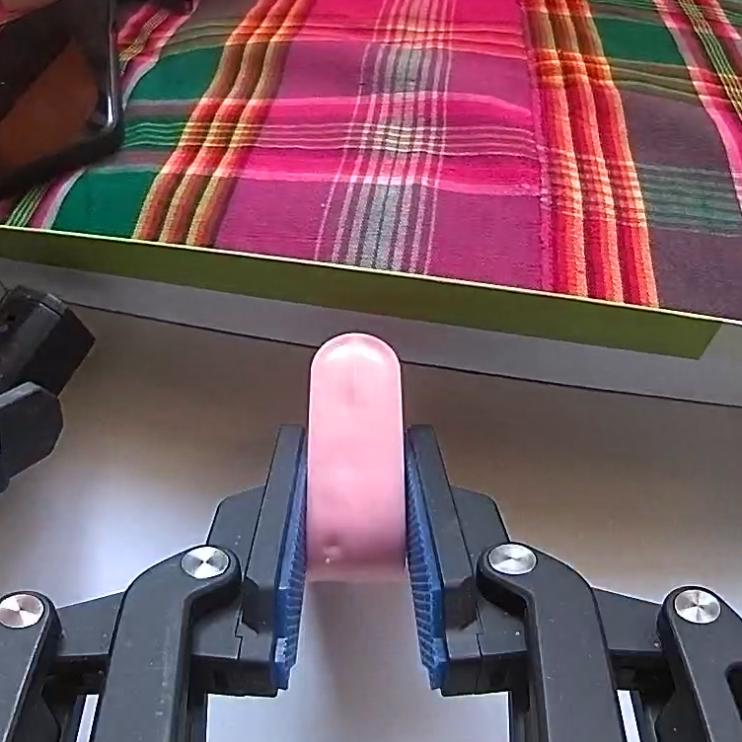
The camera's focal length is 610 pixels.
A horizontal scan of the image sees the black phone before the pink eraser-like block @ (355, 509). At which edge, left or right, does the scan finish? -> right
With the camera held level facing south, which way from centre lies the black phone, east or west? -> east
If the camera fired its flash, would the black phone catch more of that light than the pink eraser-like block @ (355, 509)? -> no
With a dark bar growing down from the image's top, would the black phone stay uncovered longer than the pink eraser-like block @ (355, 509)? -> no
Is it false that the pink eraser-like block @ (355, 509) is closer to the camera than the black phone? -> no
